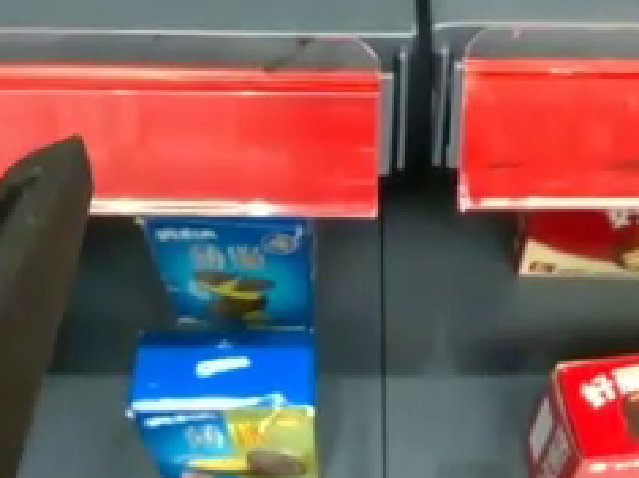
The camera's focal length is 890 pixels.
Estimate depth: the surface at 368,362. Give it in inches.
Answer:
24.3 inches
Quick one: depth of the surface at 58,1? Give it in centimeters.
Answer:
24.2 centimeters
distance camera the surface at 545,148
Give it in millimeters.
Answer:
233 millimeters
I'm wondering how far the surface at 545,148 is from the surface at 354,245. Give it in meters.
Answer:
0.431 meters
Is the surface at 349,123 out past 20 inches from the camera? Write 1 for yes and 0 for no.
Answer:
0
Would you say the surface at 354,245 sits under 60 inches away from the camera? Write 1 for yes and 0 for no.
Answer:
1
